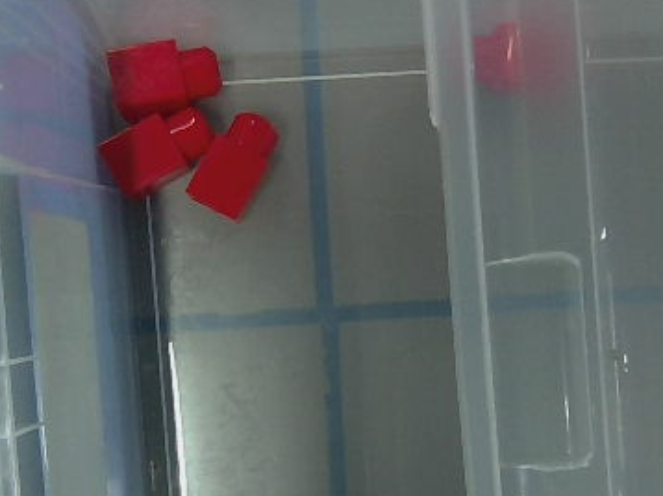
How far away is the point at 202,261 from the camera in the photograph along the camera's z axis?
49.1cm

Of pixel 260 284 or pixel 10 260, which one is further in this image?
pixel 260 284

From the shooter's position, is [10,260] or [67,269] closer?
[10,260]

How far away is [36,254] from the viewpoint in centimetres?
35.2

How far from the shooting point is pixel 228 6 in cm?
43.9

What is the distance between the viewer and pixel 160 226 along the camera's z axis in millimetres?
489

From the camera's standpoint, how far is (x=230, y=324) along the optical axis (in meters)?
0.491

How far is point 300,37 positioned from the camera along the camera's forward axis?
48.3 cm

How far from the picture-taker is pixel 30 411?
33.4 centimetres

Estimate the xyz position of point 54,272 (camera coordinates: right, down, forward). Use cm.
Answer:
(-12.0, 1.1, 37.3)

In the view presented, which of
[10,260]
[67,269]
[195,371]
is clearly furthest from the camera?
[195,371]

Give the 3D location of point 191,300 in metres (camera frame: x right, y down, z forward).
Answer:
(-0.080, 0.030, 0.490)

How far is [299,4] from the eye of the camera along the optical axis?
44.8 cm

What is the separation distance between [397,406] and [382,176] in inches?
5.26

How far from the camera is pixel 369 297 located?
0.497m

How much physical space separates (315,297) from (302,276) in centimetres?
1.4

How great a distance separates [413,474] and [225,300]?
0.150 metres

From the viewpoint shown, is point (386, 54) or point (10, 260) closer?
point (10, 260)

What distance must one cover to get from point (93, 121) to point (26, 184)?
0.355 feet

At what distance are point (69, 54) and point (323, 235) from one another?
166 mm

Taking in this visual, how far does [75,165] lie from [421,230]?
197mm

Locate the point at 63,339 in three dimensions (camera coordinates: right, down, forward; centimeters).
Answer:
(-11.8, 4.1, 37.7)

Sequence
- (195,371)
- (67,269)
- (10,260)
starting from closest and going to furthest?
(10,260) → (67,269) → (195,371)
